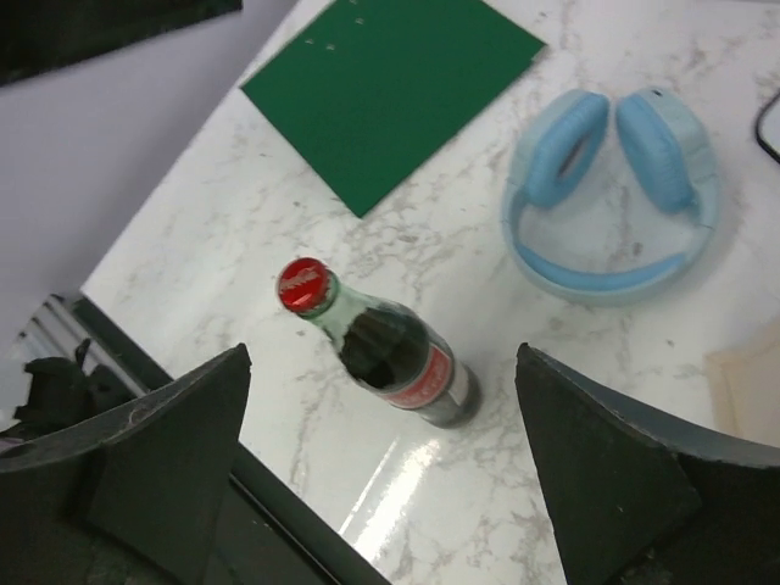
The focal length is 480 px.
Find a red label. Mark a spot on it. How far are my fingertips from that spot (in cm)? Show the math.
Where the fingertips would meet: pixel (381, 360), depth ≈ 14.9 cm
Red label: pixel (421, 384), depth ≈ 31.5 cm
Ahead = object depth − fingertip depth = 31.5 − 14.9 = 16.6 cm
Right of the fingertips ≈ 2.4 cm
Down from the fingertips ≈ 3.9 cm
Straight-line distance = √(ahead² + right² + down²) = √(16.6² + 2.4² + 3.9²) = 17.2 cm
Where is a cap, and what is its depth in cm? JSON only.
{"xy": [302, 283], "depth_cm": 22.5}
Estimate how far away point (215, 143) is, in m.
0.771
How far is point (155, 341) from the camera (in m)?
0.648
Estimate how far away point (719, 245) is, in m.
0.428
